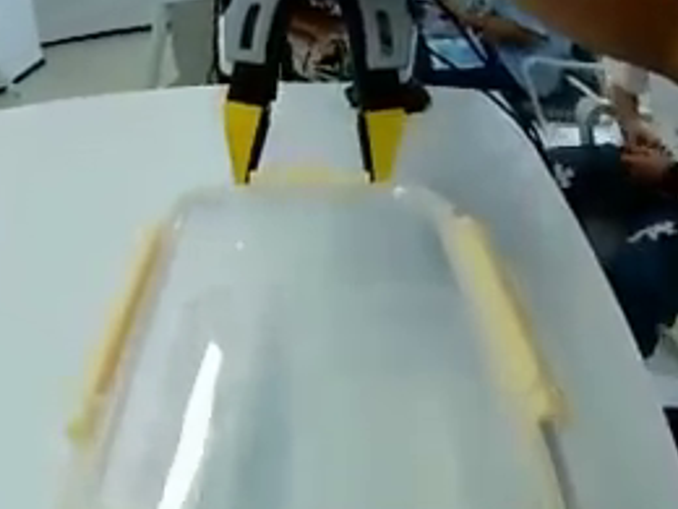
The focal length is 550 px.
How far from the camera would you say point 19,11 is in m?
3.475

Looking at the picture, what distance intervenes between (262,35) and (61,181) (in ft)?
1.124

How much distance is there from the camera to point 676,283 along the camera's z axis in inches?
32.64

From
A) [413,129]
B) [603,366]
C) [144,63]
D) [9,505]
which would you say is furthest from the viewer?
[144,63]

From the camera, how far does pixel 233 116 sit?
273 millimetres

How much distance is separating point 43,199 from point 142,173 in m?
0.103

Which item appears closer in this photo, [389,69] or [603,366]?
[389,69]

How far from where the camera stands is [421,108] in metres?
0.638

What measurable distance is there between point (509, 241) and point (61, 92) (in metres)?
3.484

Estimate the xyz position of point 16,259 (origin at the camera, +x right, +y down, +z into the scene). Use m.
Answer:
(-0.265, -0.003, 0.401)

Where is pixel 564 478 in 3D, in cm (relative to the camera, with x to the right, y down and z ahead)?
(11.8, 11.1, 24.9)

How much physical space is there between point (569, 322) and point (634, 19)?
23.0 centimetres

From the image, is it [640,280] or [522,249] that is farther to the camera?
[640,280]

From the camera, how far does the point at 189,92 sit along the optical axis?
0.707 metres

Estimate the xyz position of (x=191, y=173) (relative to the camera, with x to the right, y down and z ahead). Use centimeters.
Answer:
(-13.9, -7.9, 51.0)

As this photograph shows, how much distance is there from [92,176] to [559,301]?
44.4 centimetres

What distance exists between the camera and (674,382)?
0.541 metres

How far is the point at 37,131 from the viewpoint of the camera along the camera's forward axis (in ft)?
2.089

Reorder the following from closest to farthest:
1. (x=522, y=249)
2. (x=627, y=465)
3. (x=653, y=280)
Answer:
1. (x=627, y=465)
2. (x=522, y=249)
3. (x=653, y=280)

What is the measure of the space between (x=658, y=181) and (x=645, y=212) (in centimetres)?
6.5

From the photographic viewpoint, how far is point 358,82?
0.912 ft

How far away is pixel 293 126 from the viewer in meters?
0.595

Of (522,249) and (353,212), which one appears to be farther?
(522,249)
